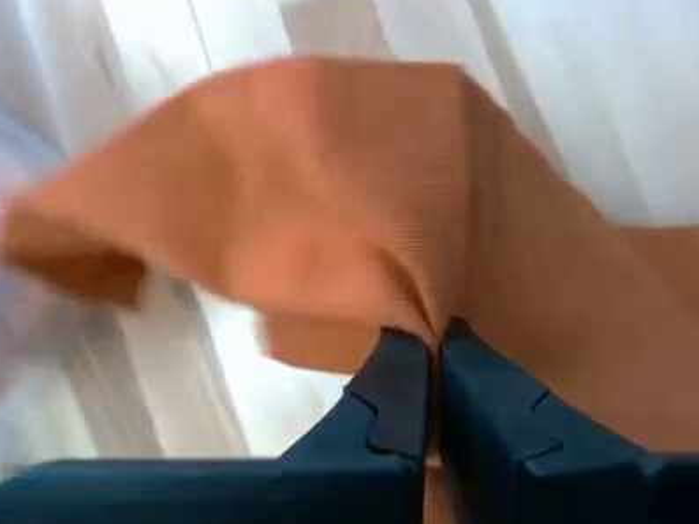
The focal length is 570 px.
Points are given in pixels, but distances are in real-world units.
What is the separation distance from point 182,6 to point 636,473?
1.056 ft

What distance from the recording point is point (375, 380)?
0.254 ft

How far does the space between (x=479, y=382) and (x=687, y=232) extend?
0.231 metres

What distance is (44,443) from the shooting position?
30.8 centimetres

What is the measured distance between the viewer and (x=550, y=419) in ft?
0.216

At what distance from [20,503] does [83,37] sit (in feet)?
1.075

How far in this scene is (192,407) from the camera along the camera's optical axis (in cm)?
29.7

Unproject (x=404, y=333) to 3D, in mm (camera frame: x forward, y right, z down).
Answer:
(97, 9, 12)

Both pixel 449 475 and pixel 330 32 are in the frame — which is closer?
pixel 449 475

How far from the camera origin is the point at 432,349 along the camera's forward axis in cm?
9.2

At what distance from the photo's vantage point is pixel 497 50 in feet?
0.910

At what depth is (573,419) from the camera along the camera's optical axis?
0.066m

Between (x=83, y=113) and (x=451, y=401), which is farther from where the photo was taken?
(x=83, y=113)

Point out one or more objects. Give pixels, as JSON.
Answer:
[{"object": "rust-orange towel", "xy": [384, 208]}]

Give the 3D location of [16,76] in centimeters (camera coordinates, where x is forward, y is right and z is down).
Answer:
(31.4, -18.1, -10.1)

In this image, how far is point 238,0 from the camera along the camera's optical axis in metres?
0.297

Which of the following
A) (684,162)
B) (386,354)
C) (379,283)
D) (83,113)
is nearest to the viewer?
(386,354)
